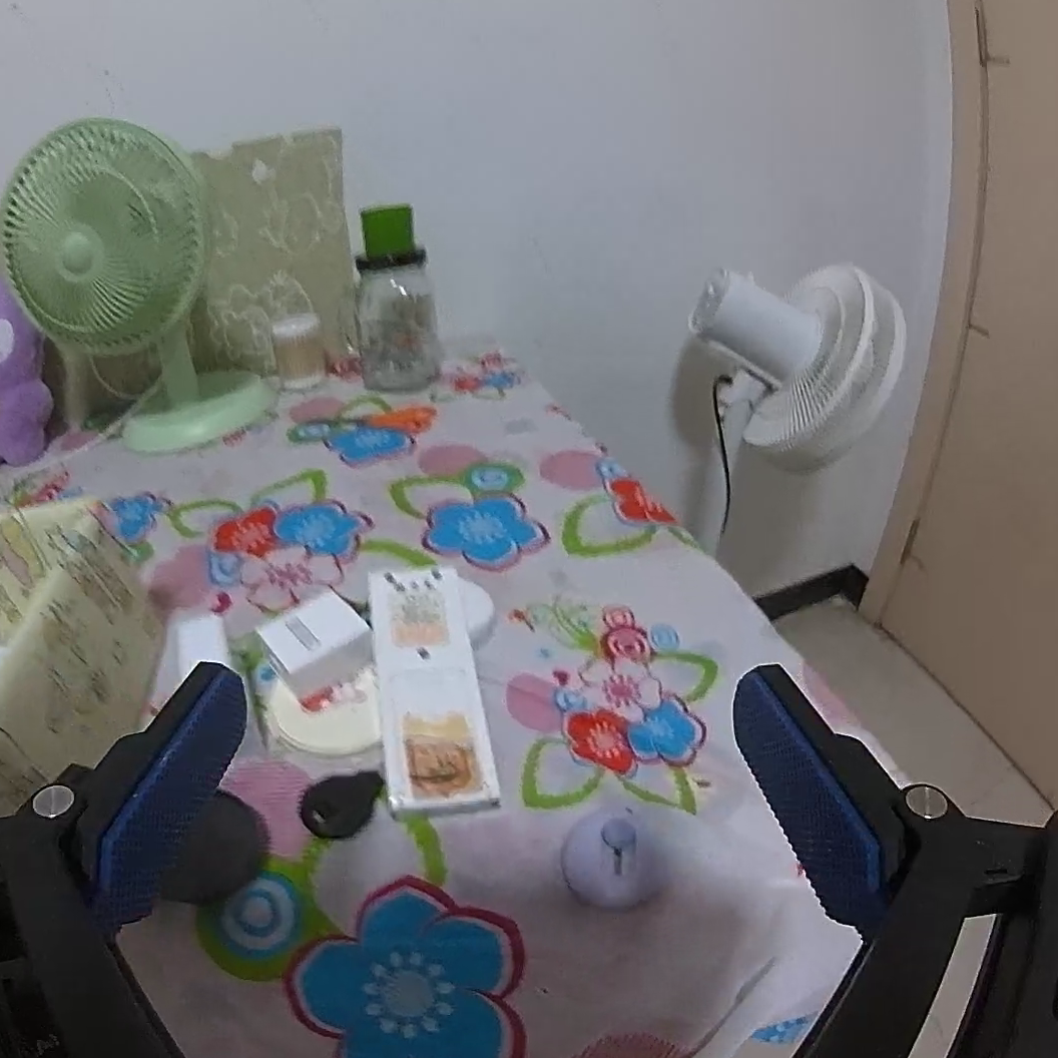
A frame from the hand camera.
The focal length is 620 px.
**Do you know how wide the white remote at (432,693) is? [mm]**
About 43 mm.

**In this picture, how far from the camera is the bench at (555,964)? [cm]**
It's roughly 17.0 cm from the lens.

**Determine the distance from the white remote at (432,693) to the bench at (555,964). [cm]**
Approximately 12.3 cm.

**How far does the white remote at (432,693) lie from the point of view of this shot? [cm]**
Estimated at 25.1 cm.

